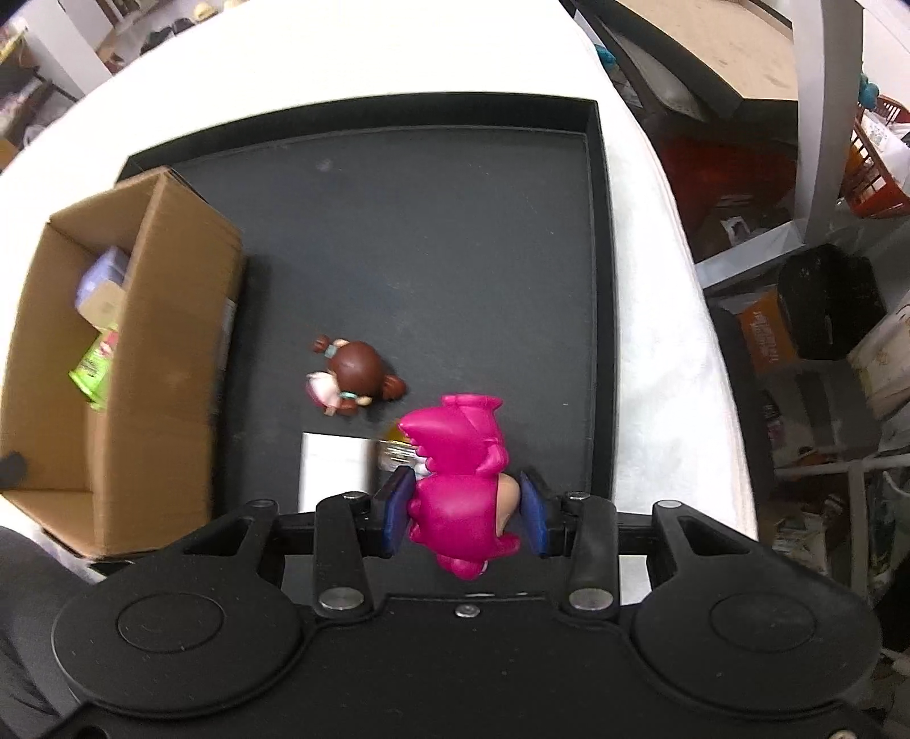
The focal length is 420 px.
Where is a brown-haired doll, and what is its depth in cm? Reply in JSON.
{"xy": [355, 378], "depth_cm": 21.0}
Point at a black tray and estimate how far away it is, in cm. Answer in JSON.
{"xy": [441, 229], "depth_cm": 25.2}
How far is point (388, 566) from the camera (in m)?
0.213
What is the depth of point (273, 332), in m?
0.245
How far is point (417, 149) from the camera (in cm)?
26.6
